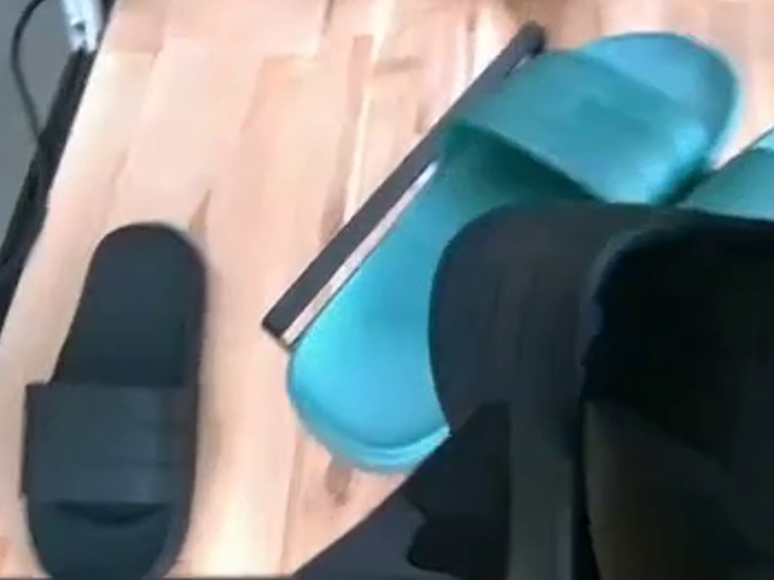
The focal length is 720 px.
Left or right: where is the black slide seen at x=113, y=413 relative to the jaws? Pretty sure it's left.
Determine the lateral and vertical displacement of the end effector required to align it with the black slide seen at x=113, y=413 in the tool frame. Move 0.229 metres to the left and 0.146 metres down.
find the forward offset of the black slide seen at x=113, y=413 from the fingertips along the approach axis 0.267 metres or so.
